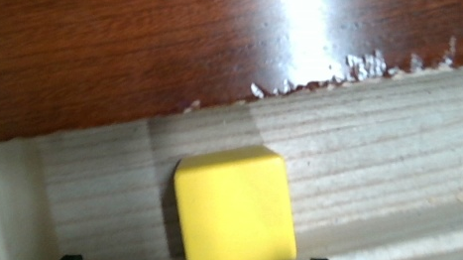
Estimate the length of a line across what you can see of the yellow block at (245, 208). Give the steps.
Actual size ≈ 4.9 cm
Edge pixels: (179, 220), (290, 201)
Size in the image = √((290 − 179)² + (220 − 201)²) = 113 px
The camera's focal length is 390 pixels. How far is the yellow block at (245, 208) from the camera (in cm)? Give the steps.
Distance from the camera = focal length × actual size ÷ size in the image = 390 × 4.9 ÷ 113 = 16.9 cm
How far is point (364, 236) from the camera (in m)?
0.203
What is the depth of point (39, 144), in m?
0.206
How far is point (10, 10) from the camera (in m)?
0.122
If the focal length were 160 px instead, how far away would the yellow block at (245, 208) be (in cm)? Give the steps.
Distance from the camera = focal length × actual size ÷ size in the image = 160 × 4.9 ÷ 113 = 6.9 cm
